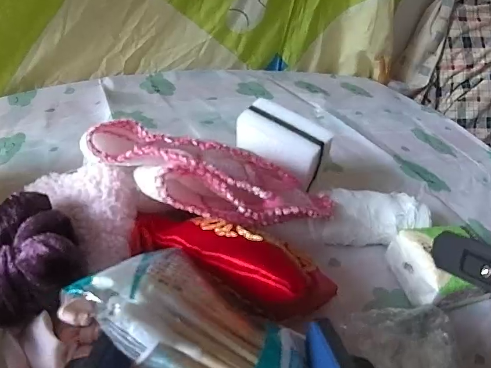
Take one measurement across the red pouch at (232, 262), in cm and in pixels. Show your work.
Physical size ≈ 2.3 cm
Edges: (221, 286), (247, 231)
Apparent size = √((247 - 221)² + (286 - 231)²) = 61 px
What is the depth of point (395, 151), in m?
0.332
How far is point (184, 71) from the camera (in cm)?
45.1
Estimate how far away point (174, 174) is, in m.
0.141
